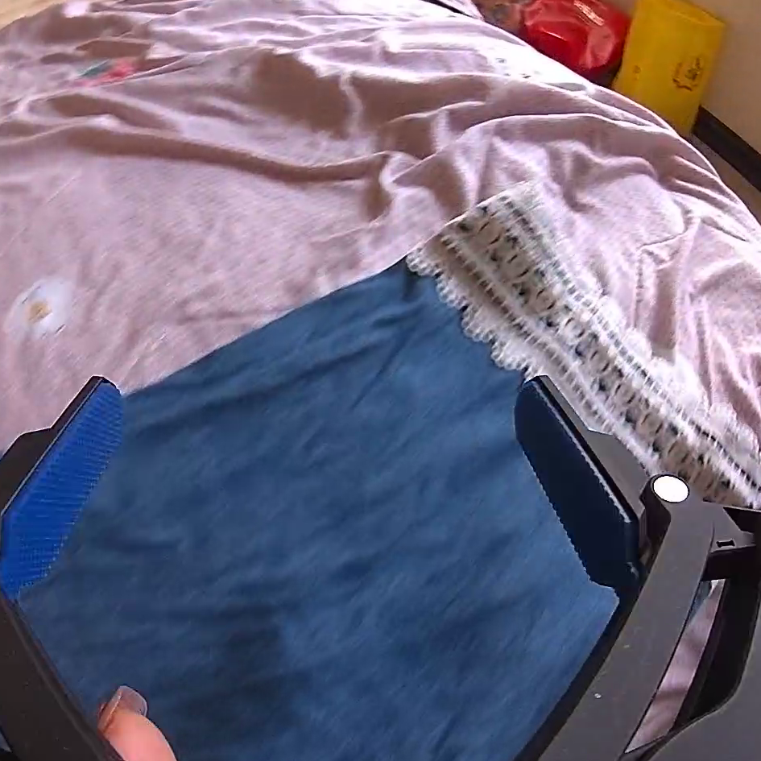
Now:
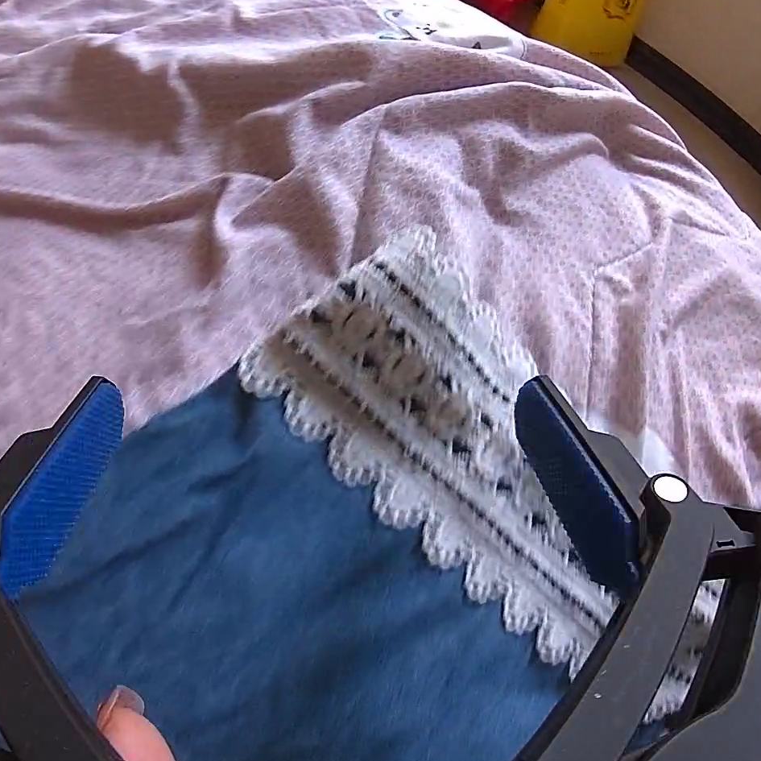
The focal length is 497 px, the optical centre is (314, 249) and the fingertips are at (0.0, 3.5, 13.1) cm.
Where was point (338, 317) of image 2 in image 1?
[476, 227]
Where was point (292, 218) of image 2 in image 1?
[434, 184]
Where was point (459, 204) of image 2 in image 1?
[546, 191]
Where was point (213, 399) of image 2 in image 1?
[387, 276]
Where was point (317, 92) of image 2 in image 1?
[451, 105]
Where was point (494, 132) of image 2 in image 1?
[571, 147]
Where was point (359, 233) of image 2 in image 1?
[480, 196]
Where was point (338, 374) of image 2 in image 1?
[474, 263]
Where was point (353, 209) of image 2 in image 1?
[475, 182]
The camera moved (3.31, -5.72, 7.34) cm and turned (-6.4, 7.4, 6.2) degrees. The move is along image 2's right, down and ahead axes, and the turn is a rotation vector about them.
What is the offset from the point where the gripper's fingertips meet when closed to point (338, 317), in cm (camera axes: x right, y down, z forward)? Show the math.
Same point in image 1: (476, 227)
Lens distortion: small
Without the rotation = (476, 227) rotated by (6.4, -7.4, -6.2) degrees = (403, 159)
Parallax in y = 159 - 317 = -158 px
Pixels from centre = 159 - 249 = -90 px
Depth = (focal length · move down - pixels from centre · move ahead) / parallax = (497 · (-5.72) - (-90) · 7.34) / (-158) = (-2842.84 - (-660.6)) / (-158) = -2182.24 / (-158) = 13.8 cm
Right of the camera = (x - centre x) · depth / focal length = (338 - 314) · 13.8 / 497 = 0.7 cm
Down from the camera = (y - centre y) · depth / focal length = (317 - 249) · 13.8 / 497 = 1.9 cm
Offset = (right, down, depth) - fingertips = (0.7, 1.9, 13.8) - (0.0, 3.5, 13.1) = (0.7, -1.6, 0.7) cm
Between the fingers? maybe
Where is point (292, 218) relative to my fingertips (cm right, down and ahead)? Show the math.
Same point in image 1: (434, 184)
Lens distortion: small
Without the rotation = (434, 184) rotated by (6.4, -7.4, -6.2) degrees = (359, 119)
Parallax in y = 119 - 218 = -99 px
Pixels from centre = 119 - 249 = -130 px
Depth = (focal length · move down - pixels from centre · move ahead) / parallax = (497 · (-5.72) - (-130) · 7.34) / (-99) = (-2842.84 - (-954.2)) / (-99) = -1888.64 / (-99) = 19.1 cm
Right of the camera = (x - centre x) · depth / focal length = (292 - 314) · 19.1 / 497 = -0.8 cm
Down from the camera = (y - centre y) · depth / focal length = (218 - 249) · 19.1 / 497 = -1.2 cm
Offset = (right, down, depth) - fingertips = (-0.8, -1.2, 19.1) - (0.0, 3.5, 13.1) = (-0.8, -4.7, 6.0) cm
Between the fingers? no
